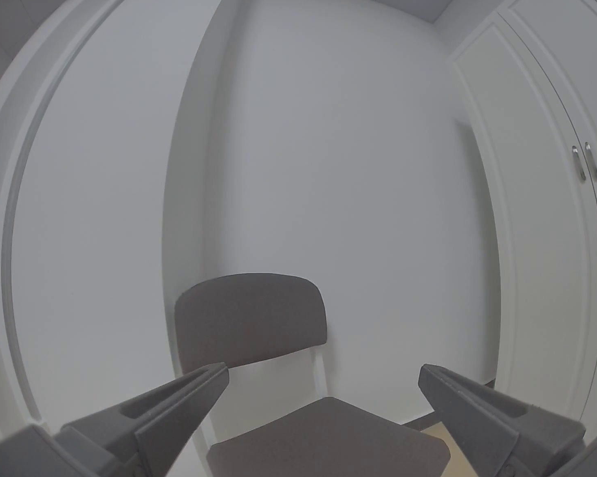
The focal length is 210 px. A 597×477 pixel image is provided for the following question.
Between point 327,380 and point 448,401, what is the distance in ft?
2.39

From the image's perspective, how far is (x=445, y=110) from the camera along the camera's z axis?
3.134 ft

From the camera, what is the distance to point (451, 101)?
98.7cm

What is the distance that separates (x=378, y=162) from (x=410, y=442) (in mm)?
909

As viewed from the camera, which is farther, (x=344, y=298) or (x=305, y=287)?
(x=344, y=298)

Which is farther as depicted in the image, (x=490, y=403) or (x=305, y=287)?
(x=305, y=287)

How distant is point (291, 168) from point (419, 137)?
2.143 feet

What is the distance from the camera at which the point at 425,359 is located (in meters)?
0.69

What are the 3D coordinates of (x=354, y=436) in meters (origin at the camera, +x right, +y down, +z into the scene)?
(0.108, 0.413, 0.316)

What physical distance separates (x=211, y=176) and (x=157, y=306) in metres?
0.49

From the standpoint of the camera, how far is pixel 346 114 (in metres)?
0.83

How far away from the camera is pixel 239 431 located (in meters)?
0.55

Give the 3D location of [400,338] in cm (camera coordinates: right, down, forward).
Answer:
(39.0, 38.3, 69.4)

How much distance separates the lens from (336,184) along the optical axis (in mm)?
765

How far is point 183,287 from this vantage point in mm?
472

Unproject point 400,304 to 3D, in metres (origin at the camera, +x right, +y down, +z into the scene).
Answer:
(0.389, 0.248, 0.719)

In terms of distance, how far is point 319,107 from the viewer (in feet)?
2.68

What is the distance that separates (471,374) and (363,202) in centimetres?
101.9

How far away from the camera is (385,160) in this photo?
0.82 metres

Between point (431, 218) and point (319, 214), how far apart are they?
1.633ft

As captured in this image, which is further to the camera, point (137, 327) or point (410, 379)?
point (410, 379)

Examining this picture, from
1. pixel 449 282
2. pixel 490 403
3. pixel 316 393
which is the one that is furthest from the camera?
pixel 449 282

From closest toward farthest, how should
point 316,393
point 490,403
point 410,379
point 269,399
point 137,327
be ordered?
1. point 490,403
2. point 137,327
3. point 316,393
4. point 269,399
5. point 410,379
